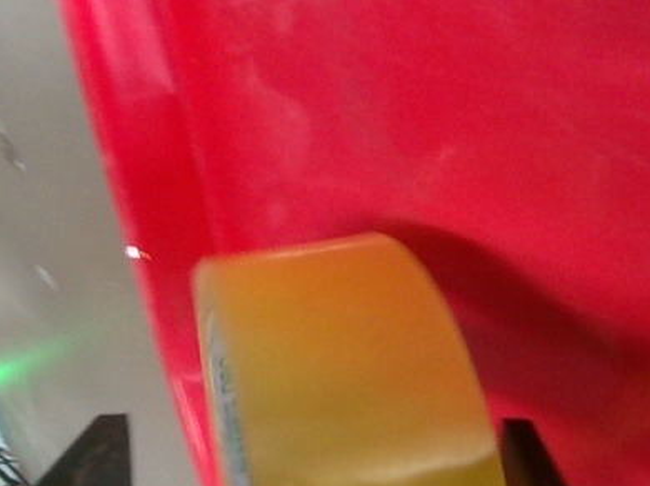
Operator: the tape @ (357, 440) less than 7 cm from the end effector fingertips
A. Yes
B. No
Robot: A
Operator: How far the fingers are from the plain red tray @ (565, 44)?
A. 11.0 cm
B. 23.1 cm
C. 5.3 cm
Robot: A
